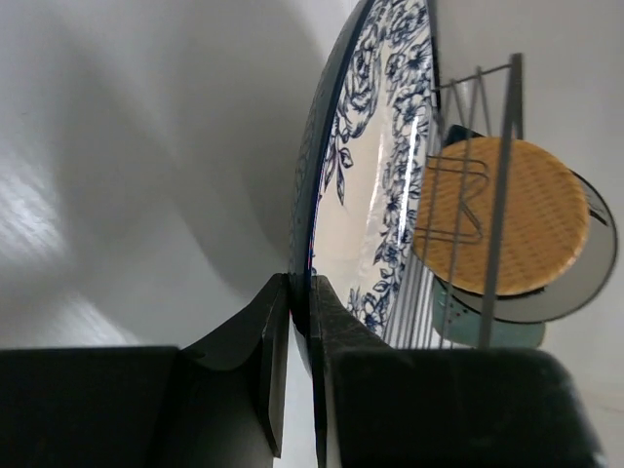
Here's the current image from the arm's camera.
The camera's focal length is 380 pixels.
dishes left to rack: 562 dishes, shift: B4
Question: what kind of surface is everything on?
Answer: A smooth, pale grey-white surface

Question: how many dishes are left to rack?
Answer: 562 dishes

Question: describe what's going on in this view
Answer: A dark gripper at the bottom of the frame is holding a white plate with a blue floral pattern by its rim. To the right is a wire rack, with a round tan disc, a grey round item and a dull green item by it. The rest of the view is a plain pale surface.

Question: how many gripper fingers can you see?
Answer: There are two gripper fingers in view.

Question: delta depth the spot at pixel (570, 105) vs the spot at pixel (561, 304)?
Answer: 8.5cm, approximately.

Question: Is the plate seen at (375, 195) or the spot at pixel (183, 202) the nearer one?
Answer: Closer: the spot at pixel (183, 202)

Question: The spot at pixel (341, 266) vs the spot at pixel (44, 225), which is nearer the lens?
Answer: The spot at pixel (44, 225) is the nearer one.

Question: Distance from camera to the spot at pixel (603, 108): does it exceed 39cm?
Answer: yes

